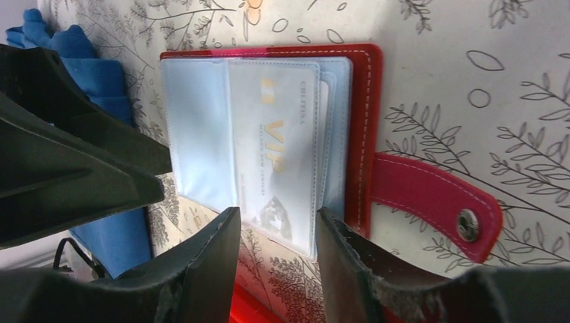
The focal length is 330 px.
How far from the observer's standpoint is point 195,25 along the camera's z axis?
0.193 metres

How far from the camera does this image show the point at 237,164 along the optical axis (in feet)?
0.597

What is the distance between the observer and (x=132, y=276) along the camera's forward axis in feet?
0.223

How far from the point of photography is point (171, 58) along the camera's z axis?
211 mm

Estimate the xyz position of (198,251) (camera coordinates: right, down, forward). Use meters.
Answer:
(-0.024, 0.025, 0.089)

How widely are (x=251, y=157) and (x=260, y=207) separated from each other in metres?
0.028

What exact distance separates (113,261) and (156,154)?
15.9cm

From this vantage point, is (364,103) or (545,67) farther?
(364,103)

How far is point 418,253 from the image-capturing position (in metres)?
0.131

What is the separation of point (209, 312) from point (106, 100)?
234 millimetres

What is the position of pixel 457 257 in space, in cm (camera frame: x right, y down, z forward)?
(6.4, 3.6, 12.1)

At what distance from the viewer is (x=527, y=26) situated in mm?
92

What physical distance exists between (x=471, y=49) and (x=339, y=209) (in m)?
0.078

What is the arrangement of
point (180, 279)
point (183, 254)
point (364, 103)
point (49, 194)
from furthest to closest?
point (49, 194) > point (364, 103) > point (183, 254) > point (180, 279)

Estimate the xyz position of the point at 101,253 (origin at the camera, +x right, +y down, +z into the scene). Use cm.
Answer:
(-20.3, 10.2, 34.9)

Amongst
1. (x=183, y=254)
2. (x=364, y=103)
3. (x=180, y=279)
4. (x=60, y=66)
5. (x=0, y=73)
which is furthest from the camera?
(x=60, y=66)

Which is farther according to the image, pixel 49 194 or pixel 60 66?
pixel 60 66

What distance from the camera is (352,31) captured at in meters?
0.127

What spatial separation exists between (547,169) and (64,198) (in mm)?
194

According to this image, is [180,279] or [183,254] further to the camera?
[183,254]

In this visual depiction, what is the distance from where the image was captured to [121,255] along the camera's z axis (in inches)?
12.21

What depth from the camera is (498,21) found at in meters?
0.096

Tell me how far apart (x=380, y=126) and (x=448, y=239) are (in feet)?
0.163
